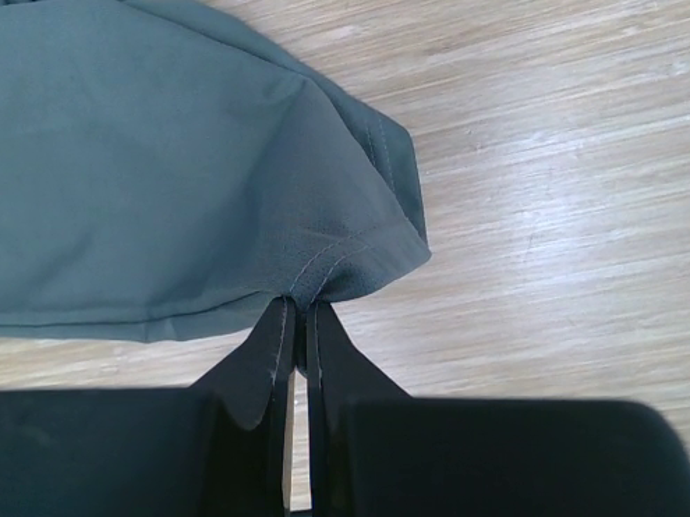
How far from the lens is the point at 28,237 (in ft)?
0.92

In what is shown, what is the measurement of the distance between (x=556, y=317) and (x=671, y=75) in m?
0.12

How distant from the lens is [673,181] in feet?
0.83

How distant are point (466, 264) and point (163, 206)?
157mm

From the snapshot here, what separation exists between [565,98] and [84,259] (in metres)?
0.25

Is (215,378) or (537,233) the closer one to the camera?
(215,378)

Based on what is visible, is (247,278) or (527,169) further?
(247,278)

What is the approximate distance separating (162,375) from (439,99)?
0.20m

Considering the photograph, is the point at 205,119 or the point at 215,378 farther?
the point at 205,119

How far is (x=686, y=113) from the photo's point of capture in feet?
0.82

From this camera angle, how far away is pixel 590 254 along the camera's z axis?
263 mm

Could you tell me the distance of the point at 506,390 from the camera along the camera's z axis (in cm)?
27.9

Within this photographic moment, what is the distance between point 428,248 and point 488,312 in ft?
0.14

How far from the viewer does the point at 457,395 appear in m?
0.28

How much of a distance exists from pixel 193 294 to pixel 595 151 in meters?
0.21

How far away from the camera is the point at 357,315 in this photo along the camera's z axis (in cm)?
27.8

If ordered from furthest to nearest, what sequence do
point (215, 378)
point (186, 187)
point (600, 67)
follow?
point (186, 187) > point (600, 67) > point (215, 378)

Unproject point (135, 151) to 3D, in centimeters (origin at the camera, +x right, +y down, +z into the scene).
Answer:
(-10.7, -5.5, 27.1)

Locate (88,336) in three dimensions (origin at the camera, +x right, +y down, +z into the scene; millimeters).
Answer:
(-142, 43, 294)

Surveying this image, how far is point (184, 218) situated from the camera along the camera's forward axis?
0.932 ft

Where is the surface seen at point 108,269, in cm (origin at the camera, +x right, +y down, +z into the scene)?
(-12.7, 0.6, 28.6)

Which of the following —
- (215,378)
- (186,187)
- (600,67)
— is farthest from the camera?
(186,187)

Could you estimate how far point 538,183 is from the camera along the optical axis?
0.26 meters
